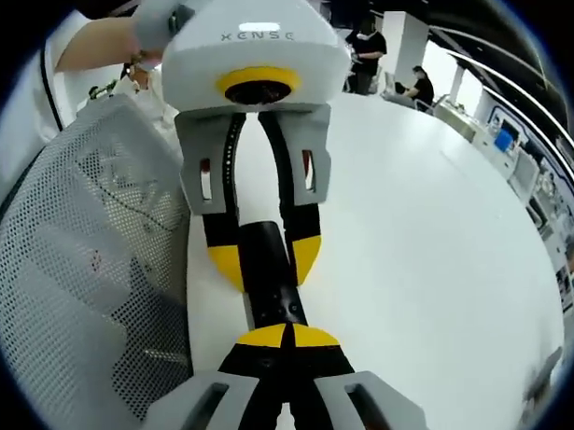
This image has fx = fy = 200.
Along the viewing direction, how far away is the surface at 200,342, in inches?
4.6
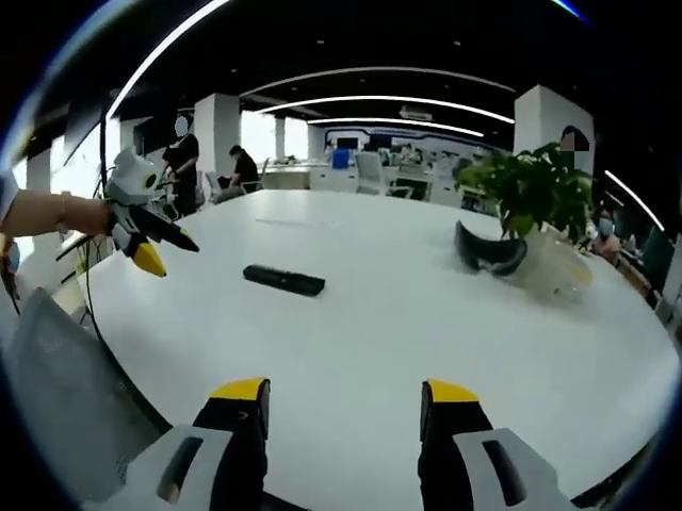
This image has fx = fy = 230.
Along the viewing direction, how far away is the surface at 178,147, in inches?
65.0
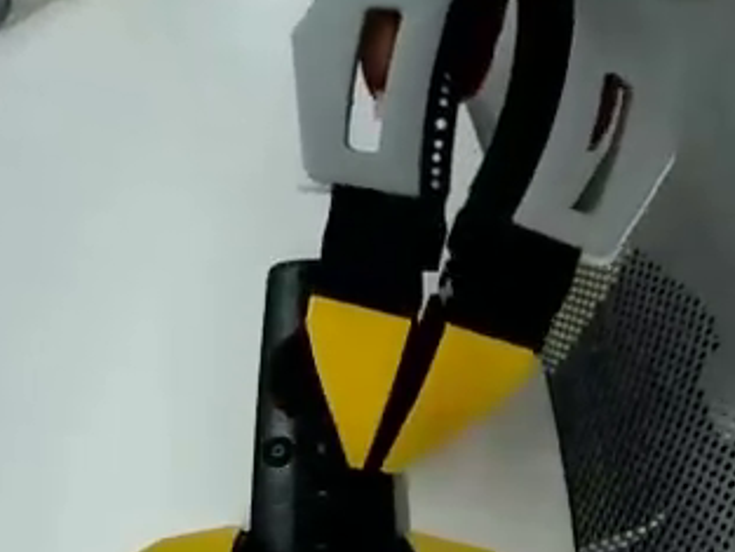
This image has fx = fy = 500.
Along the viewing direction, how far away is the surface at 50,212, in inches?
7.8
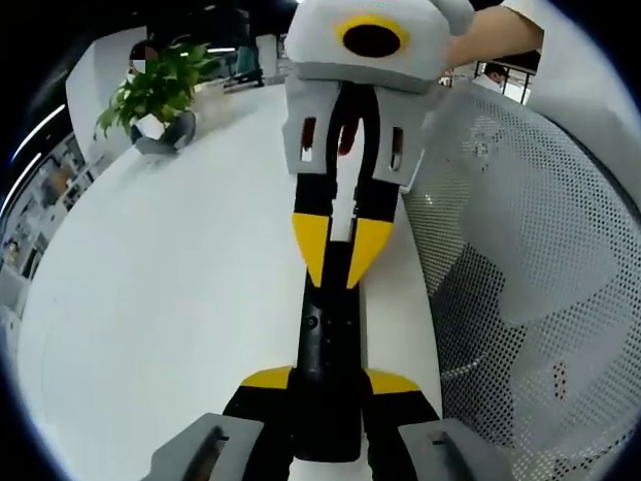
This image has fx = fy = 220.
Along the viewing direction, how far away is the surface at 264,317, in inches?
5.7
